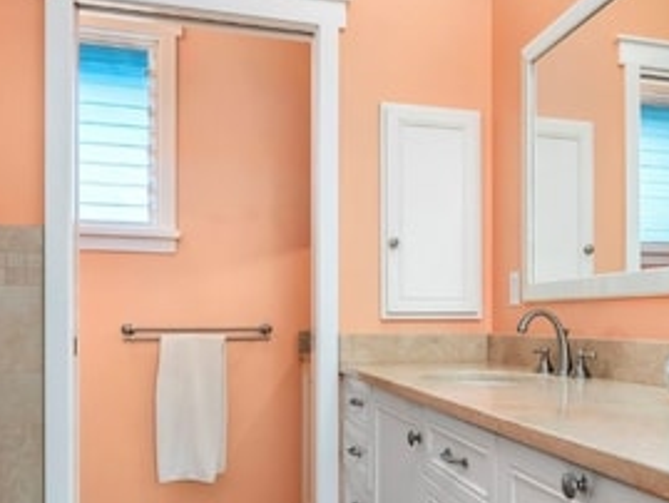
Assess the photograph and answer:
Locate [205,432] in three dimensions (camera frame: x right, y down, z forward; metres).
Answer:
(-0.53, 0.78, 2.94)

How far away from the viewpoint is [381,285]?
238 cm

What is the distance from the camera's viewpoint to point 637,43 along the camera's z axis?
1635 millimetres

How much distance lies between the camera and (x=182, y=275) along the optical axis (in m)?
3.11

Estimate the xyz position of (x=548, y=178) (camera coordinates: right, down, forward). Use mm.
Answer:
(679, -225, 2072)

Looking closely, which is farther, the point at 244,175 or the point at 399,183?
the point at 244,175

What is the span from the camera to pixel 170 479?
2934mm

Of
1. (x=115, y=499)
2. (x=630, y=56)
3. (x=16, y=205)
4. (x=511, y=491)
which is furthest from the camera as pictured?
(x=115, y=499)

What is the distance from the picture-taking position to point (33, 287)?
7.18ft

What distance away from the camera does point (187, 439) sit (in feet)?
9.69

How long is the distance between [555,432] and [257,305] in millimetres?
2396

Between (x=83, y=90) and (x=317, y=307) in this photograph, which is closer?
(x=317, y=307)

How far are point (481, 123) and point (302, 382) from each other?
143 cm

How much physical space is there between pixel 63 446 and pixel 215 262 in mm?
1163

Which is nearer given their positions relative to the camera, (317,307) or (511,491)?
(511,491)

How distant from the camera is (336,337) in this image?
2331 mm

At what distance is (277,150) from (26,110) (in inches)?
46.5

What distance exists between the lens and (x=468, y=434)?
116cm

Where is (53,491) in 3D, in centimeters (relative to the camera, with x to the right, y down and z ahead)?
(-82, 73, 211)

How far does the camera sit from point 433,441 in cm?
135

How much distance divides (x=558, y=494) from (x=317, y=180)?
5.53ft

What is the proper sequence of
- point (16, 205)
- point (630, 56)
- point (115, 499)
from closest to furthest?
point (630, 56) < point (16, 205) < point (115, 499)

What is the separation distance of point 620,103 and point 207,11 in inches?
54.0
